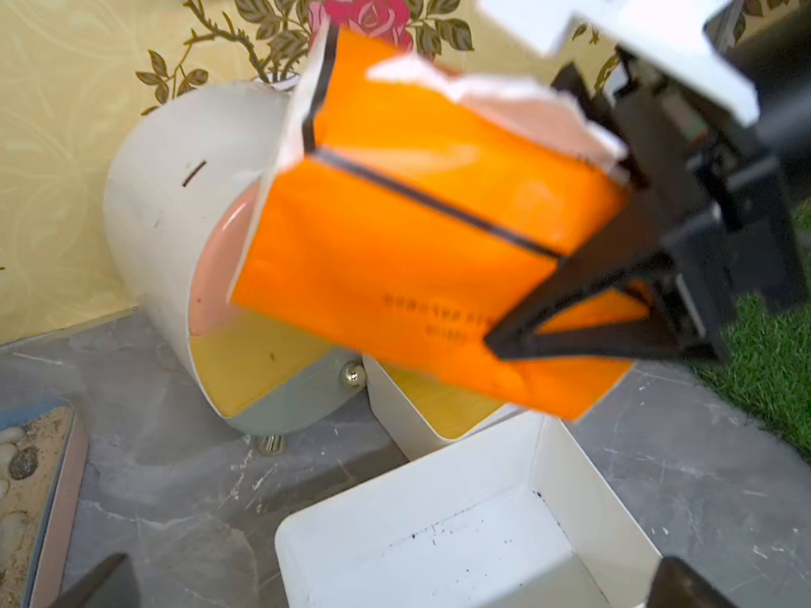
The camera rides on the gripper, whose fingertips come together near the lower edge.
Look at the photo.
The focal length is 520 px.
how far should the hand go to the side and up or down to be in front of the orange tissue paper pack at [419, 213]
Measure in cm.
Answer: 1.1 cm right / 3.2 cm up
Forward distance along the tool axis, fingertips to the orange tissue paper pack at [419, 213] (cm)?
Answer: around 10.0 cm
